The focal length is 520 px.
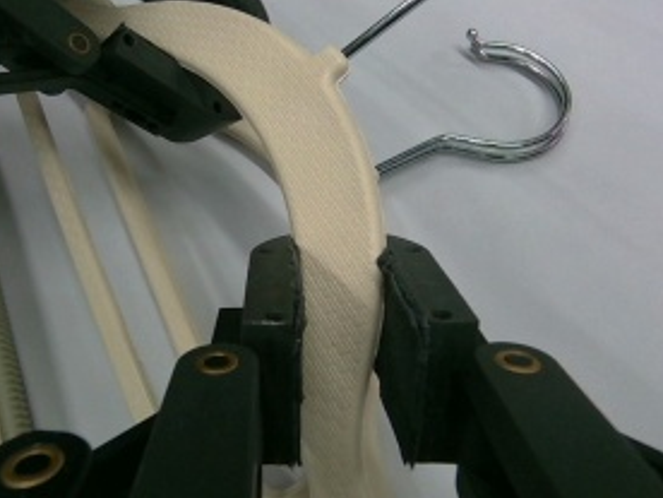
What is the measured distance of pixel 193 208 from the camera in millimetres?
167

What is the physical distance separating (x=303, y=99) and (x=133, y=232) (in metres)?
0.089

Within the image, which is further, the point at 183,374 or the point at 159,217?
the point at 159,217

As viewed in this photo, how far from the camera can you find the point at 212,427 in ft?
0.177

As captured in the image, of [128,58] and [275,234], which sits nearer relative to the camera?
[128,58]

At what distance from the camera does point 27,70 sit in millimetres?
93

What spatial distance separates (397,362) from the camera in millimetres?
81

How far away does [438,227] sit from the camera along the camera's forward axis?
0.539 ft

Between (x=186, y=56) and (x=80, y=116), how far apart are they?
0.326ft

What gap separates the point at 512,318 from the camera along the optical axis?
15.1cm

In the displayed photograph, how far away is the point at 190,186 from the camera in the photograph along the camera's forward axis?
171 mm

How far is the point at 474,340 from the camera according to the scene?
2.80 inches

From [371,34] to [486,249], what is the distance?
9.7cm

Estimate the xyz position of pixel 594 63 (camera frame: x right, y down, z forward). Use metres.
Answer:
(0.094, -0.067, 0.195)

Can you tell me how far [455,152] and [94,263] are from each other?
4.79 inches

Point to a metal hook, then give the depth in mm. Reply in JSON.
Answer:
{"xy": [563, 97], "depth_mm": 186}

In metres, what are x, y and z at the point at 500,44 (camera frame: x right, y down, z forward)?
(0.062, -0.076, 0.198)

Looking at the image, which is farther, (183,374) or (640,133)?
(640,133)
